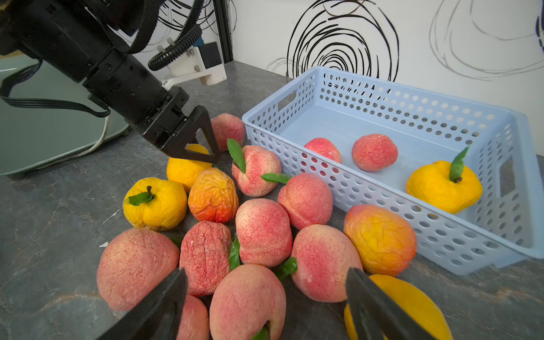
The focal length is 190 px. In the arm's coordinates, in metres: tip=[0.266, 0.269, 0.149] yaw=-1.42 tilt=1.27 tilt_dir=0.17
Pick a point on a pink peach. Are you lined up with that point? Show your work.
Pink peach: at (247, 299)
Going straight down, the gripper lands at: (274, 317)
Error right in the image ≈ -0.021 m
Error up in the image ≈ 0.008 m
Image right, in the arm's axes = (cos(yaw), sin(yaw)) = (cos(-1.42), sin(-1.42)) = (0.150, -0.989)
Image up, in the arm's axes = (-sin(yaw), cos(yaw)) = (0.989, 0.150)
Move = error right × image right + error up × image up = -0.021 × (0.150, -0.989) + 0.008 × (0.989, 0.150) = (0.005, 0.022) m
Target = tip + move = (0.266, 0.269) + (0.005, 0.022) = (0.271, 0.291) m
Distance to move = √(0.005² + 0.022²) = 0.023 m
Lined up (within 0.02 m)? 0.023 ≥ 0.02, so no
